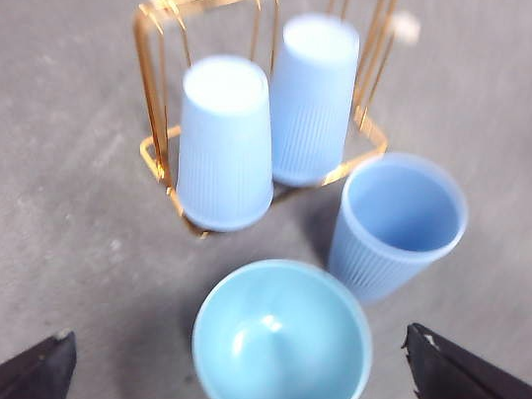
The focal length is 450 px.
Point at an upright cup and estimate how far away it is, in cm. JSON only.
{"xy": [399, 224], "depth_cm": 36.1}
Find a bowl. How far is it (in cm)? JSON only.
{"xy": [280, 345], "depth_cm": 35.3}
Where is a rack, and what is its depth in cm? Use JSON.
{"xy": [156, 104], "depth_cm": 35.2}
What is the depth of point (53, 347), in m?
0.110
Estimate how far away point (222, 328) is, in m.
0.334
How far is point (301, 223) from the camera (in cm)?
42.3
